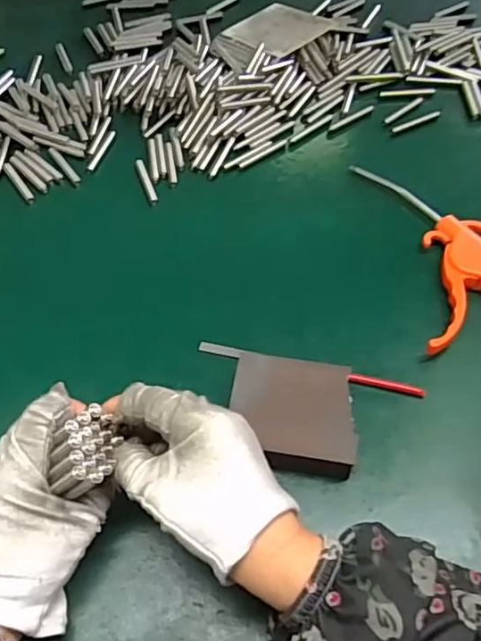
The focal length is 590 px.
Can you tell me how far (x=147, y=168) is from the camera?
54.6cm

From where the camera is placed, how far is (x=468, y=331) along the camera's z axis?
44.0 centimetres

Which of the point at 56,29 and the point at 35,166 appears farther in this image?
the point at 56,29

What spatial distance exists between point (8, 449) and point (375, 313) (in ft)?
0.933

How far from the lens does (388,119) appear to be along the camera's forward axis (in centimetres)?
59.7

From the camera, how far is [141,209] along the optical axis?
0.520 meters

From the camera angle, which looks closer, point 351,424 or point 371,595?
point 371,595

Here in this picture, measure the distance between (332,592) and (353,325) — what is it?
0.739 feet

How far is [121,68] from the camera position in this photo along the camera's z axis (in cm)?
63.8

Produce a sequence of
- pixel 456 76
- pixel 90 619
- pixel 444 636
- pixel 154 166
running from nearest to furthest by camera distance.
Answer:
pixel 444 636 < pixel 90 619 < pixel 154 166 < pixel 456 76

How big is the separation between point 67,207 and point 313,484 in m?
0.326

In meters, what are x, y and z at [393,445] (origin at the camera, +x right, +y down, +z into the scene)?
(0.100, 0.082, 0.388)

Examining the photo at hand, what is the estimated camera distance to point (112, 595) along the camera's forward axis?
33.6 cm

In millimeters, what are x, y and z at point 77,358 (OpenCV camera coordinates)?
(-122, 28, 437)

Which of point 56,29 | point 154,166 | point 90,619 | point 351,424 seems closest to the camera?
point 90,619

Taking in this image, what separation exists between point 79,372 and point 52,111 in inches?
12.37

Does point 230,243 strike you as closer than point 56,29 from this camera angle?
Yes

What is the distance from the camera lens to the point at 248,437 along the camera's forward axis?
0.309 m

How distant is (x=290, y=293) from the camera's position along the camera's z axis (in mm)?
469

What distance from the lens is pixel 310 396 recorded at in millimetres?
380

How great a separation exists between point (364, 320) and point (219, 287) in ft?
0.385

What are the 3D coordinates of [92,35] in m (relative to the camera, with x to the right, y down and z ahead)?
(-0.177, -0.340, 0.691)

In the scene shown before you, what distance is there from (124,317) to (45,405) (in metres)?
0.147
